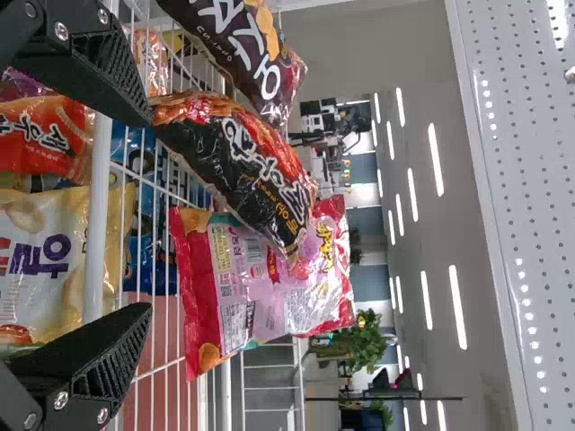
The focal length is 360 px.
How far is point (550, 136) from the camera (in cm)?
42.8
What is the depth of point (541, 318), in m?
0.39
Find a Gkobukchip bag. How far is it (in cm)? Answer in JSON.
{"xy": [238, 154], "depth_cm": 35.2}
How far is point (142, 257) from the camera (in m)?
0.42
